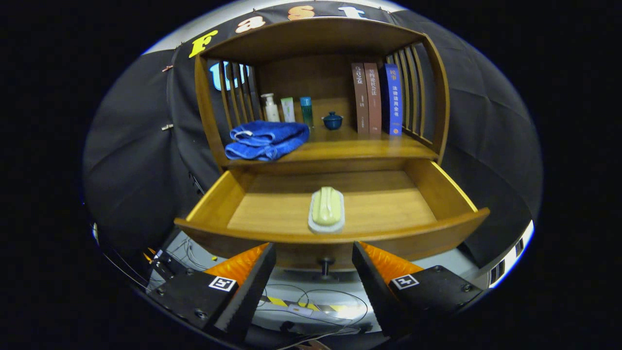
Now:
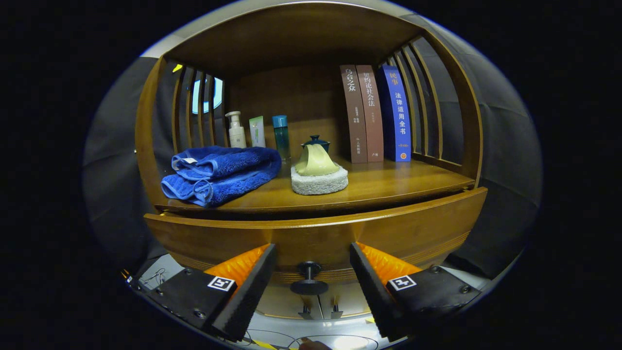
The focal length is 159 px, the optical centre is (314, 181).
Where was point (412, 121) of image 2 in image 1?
[405, 105]
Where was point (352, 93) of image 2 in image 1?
[359, 85]
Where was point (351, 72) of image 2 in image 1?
[359, 69]
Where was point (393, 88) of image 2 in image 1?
[391, 82]
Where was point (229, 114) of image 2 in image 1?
[264, 96]
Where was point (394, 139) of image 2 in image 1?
[389, 119]
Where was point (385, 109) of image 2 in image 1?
[384, 97]
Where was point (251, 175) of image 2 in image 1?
[293, 141]
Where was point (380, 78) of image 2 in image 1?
[382, 74]
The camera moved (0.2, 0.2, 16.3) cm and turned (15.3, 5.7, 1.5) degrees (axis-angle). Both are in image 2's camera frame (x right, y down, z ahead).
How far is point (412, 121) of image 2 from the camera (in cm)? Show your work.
In image 1: (405, 105)
Lens distortion: too large to triangulate
Depth ≈ 30.7 cm
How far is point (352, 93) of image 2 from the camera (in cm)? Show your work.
In image 1: (359, 85)
Lens distortion: too large to triangulate
Depth ≈ 27.8 cm
